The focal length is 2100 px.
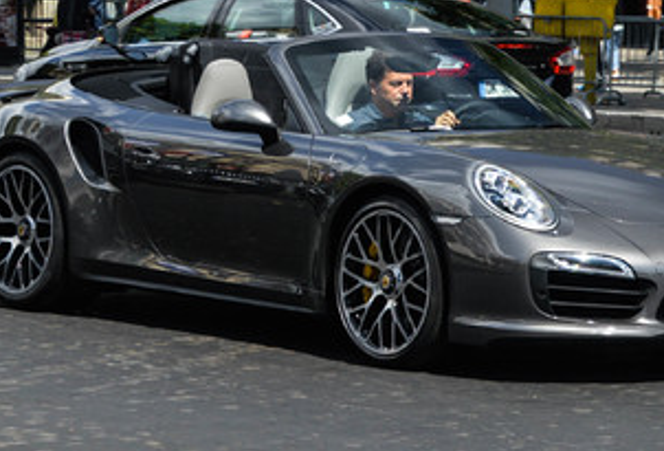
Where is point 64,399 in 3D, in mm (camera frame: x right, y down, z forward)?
(-883, 573, 7030)

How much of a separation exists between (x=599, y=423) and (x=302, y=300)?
163cm

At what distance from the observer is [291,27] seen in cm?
1409

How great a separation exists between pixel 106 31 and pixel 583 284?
10.2 m

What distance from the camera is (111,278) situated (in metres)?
8.67

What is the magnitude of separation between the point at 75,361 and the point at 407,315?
1268mm

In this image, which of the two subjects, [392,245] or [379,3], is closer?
[392,245]

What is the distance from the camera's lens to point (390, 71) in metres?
8.21

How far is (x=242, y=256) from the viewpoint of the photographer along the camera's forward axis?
26.5ft

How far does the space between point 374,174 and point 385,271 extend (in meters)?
0.35

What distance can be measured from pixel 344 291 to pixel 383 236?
0.29 metres

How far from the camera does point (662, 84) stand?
25521 mm

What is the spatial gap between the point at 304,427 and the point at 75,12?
80.8 ft

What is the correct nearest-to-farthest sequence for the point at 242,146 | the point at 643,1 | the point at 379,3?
the point at 242,146 → the point at 379,3 → the point at 643,1

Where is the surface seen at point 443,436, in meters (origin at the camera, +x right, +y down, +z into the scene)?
(0.34, 0.64, 6.35)

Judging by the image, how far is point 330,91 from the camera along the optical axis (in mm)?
8166

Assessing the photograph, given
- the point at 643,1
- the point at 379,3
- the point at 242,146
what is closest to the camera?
the point at 242,146

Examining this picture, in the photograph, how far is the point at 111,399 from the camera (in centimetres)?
702

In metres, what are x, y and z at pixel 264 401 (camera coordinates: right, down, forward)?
(-0.22, 0.58, 6.95)

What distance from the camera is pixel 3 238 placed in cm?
921

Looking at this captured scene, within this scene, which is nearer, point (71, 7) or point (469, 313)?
point (469, 313)

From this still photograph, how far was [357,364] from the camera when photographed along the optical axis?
7.66m

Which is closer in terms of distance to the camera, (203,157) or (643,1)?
(203,157)
